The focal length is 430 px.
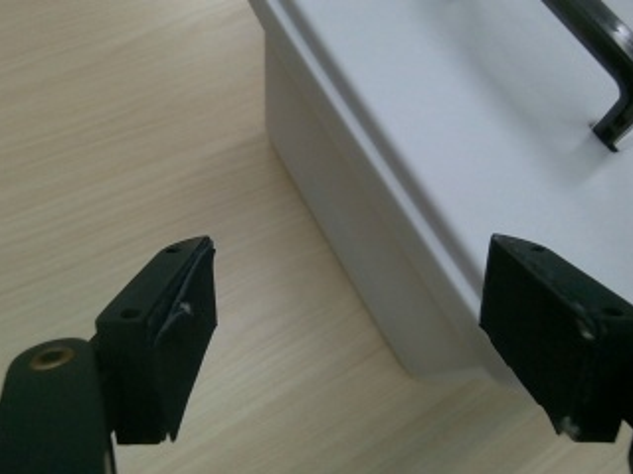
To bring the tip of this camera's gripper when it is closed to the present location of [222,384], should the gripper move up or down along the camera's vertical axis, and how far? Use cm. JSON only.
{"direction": "down", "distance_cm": 8.0}

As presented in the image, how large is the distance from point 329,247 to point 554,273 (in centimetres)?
21.9

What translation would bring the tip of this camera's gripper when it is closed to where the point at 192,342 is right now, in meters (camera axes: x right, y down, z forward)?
(-0.032, 0.013, -0.029)

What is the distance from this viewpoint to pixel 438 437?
10.25 inches

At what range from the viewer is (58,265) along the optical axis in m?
0.268

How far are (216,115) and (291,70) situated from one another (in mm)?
139

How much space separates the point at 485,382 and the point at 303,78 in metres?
0.218

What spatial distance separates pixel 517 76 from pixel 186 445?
0.834 feet

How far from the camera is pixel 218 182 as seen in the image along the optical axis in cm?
30.4

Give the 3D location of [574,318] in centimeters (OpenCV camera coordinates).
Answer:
(4.2, 1.3, 7.1)

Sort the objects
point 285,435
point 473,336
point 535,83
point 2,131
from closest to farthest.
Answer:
point 473,336 → point 535,83 → point 285,435 → point 2,131

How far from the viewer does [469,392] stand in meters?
0.273

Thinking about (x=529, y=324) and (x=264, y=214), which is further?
(x=264, y=214)

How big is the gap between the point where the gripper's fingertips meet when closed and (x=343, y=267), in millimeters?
179

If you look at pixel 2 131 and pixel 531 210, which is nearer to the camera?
pixel 531 210

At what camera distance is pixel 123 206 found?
28.8 cm

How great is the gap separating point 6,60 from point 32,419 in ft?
1.196

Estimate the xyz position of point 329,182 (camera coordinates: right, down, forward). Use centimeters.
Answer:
(0.7, -3.1, 24.7)

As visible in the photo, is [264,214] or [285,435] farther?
[264,214]

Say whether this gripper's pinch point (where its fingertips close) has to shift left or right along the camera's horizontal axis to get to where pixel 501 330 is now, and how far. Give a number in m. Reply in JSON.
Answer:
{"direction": "right", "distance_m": 0.032}

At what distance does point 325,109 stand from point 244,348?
154 millimetres

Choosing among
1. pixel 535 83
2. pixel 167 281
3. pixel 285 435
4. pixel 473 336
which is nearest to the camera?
pixel 167 281

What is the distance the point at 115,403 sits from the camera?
2.72 inches

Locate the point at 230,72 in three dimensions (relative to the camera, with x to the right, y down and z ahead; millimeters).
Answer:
(-69, -132, 341)

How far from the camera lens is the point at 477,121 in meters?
0.178

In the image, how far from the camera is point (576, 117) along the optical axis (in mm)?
185

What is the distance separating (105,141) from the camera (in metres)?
0.304
